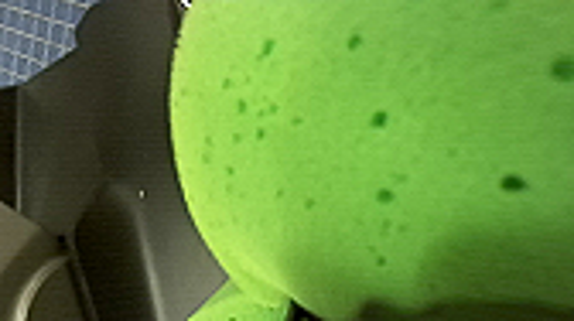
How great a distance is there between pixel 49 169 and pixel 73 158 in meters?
0.044

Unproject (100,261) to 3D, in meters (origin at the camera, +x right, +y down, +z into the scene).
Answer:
(-0.153, 0.084, 0.255)

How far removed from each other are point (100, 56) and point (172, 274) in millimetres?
230

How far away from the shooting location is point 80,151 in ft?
1.134

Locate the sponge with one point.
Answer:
(367, 145)

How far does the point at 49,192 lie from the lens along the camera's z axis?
0.357 meters

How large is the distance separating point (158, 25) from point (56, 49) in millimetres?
604

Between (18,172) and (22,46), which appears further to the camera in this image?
(22,46)

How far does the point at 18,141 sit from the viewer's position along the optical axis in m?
0.398

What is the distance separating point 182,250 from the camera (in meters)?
0.259

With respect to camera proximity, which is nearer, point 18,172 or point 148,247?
point 148,247

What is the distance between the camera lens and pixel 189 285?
25.7cm

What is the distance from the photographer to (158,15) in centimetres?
27.7

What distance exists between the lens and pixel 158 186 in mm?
269

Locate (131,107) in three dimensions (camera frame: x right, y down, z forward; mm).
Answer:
(-143, -54, 289)

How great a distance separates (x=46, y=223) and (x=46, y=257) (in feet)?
0.465

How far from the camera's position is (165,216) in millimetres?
265

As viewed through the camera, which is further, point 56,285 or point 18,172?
point 18,172
